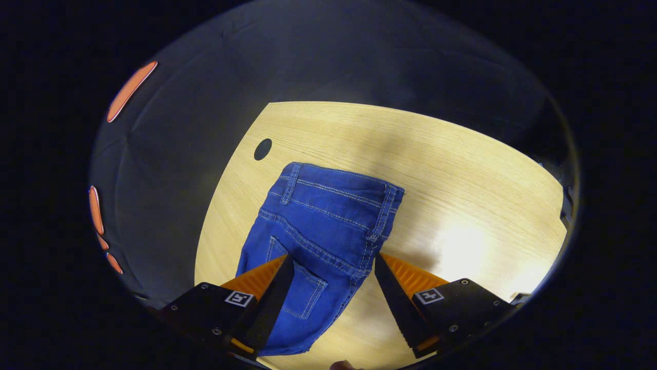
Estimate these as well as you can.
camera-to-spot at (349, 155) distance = 0.210m
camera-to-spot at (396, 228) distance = 0.156m
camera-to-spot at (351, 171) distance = 0.201m
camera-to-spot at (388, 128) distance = 0.196m
